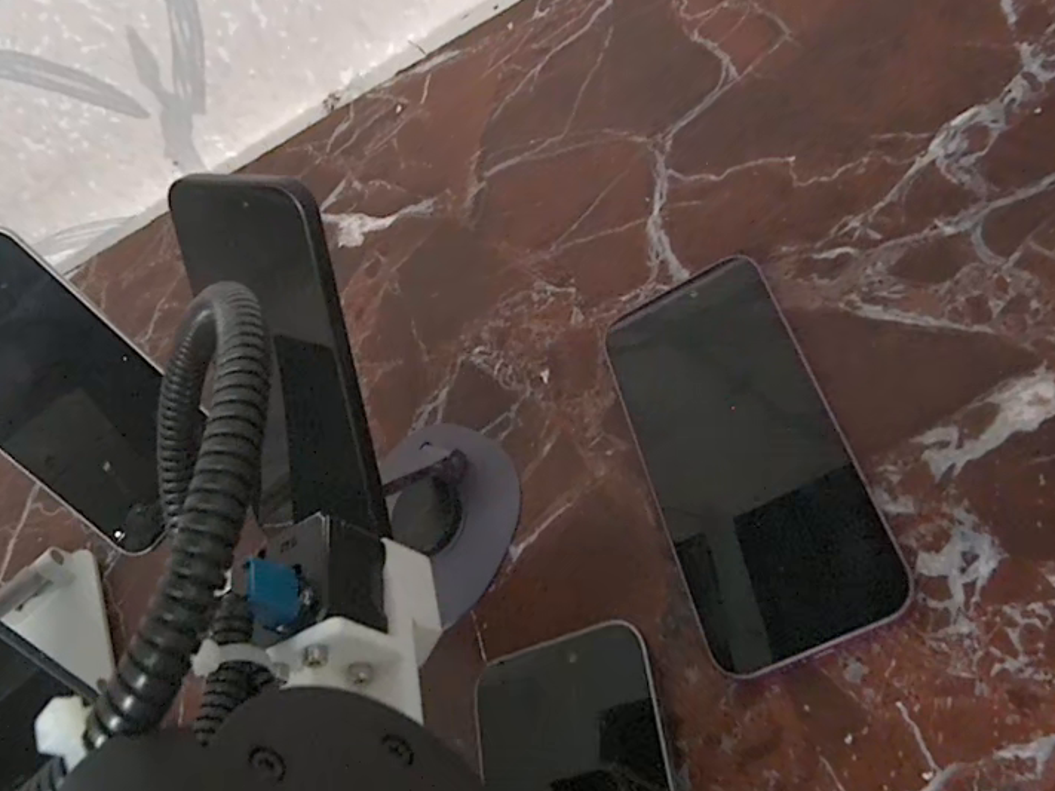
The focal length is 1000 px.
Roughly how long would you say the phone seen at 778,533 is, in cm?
About 14.5cm.
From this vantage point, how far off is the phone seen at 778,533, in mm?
About 351mm.
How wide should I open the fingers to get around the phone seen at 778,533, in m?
About 0.070m.
